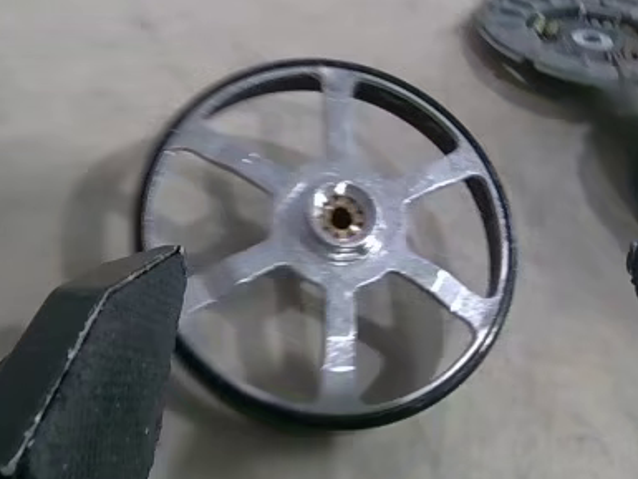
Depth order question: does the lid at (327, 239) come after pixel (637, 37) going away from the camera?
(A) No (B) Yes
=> (A)
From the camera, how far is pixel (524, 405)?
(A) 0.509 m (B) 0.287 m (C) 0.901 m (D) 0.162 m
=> (D)
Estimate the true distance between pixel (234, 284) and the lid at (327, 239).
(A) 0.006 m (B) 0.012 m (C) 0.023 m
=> (C)
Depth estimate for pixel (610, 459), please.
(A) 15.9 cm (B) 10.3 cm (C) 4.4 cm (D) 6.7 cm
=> (A)
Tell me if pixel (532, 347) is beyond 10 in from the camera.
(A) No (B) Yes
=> (A)
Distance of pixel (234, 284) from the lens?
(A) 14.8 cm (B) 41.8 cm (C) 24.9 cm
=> (A)
